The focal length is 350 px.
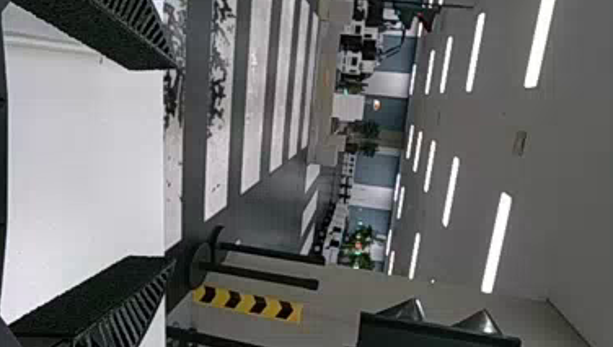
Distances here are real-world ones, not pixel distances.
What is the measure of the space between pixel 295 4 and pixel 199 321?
12.121 ft

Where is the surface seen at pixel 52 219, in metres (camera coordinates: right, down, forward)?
(-0.299, 0.054, 0.413)

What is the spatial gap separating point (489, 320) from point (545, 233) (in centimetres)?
171.5

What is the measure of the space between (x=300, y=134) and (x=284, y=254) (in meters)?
3.215

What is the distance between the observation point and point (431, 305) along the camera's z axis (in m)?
2.703

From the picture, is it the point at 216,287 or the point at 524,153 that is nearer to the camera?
the point at 216,287

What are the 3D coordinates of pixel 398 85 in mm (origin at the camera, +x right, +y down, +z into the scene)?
(3160, -3033, 12076)

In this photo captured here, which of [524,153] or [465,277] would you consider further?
[465,277]

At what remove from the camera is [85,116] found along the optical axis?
43.9 centimetres

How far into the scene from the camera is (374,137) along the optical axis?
12.451m

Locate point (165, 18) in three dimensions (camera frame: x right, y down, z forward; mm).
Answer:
(-722, -794, 1770)

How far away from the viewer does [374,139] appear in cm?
1245.0

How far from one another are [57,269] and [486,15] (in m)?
6.556

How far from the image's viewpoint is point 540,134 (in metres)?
3.341

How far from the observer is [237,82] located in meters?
2.846

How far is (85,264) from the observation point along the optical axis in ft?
1.558

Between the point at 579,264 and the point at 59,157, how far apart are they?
10.447ft

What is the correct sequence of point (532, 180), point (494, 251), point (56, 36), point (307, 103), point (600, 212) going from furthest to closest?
point (307, 103) > point (494, 251) > point (532, 180) > point (600, 212) > point (56, 36)

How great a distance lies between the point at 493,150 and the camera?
4539mm

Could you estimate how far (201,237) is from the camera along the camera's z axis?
2588mm

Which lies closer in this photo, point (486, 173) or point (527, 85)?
point (527, 85)

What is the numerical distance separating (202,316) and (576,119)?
326.7 cm

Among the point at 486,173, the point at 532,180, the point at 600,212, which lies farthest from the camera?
the point at 486,173
